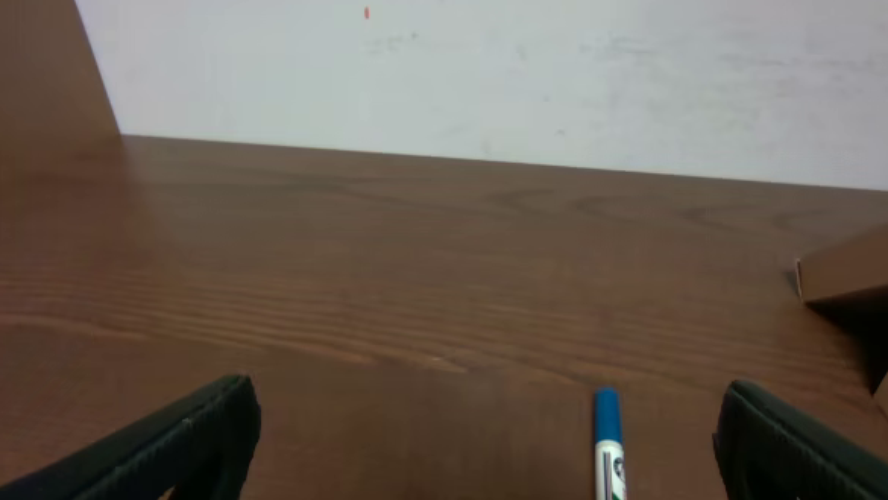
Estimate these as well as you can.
How far away from the fingertips is the blue marker? Round it. Answer: approx. 0.20 m
